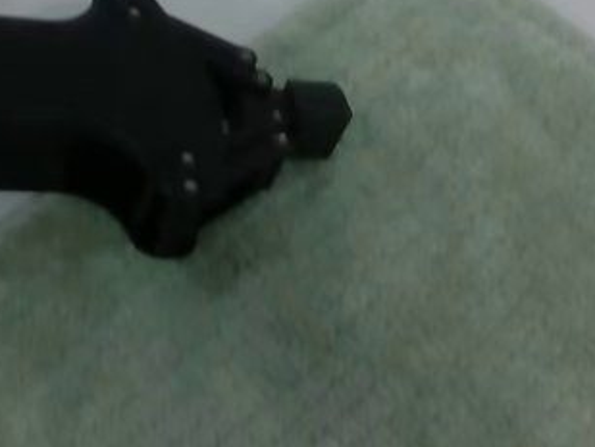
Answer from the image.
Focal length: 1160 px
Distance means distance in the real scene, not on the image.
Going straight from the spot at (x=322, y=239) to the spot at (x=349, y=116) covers 4.1 cm.
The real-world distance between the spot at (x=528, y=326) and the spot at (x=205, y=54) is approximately 12.1 cm.
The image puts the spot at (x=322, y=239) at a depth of 34.7 cm.
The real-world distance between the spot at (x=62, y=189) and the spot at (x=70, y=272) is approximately 3.2 cm.
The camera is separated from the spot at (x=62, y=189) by 32.3 cm.
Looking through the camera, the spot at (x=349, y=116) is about 36.0 cm away.
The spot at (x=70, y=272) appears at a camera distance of 34.4 cm.
